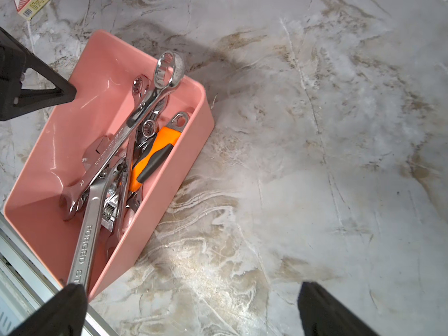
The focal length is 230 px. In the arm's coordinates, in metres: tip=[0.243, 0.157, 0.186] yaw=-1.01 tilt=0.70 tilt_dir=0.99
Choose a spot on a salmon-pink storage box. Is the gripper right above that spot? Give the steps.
Salmon-pink storage box: at (111, 63)
Spot straight below the gripper: (245, 238)
Offset right in the picture ≈ -0.149 m
Offset up in the picture ≈ 0.195 m
Picture right, in the arm's axes = (cos(yaw), sin(yaw)) = (cos(-1.01), sin(-1.01)) = (0.532, -0.847)
Picture up, in the arm's axes = (-sin(yaw), cos(yaw)) = (0.847, 0.532)
Move = offset right × picture right + offset up × picture up = -0.149 × (0.532, -0.847) + 0.195 × (0.847, 0.532) = (0.086, 0.230) m
Target = tip + move = (0.243, 0.157) + (0.086, 0.230) = (0.329, 0.387) m
Distance to move = √(0.086² + 0.230²) = 0.246 m
Lined up (within 0.02 m)? 0.246 ≥ 0.02, so no
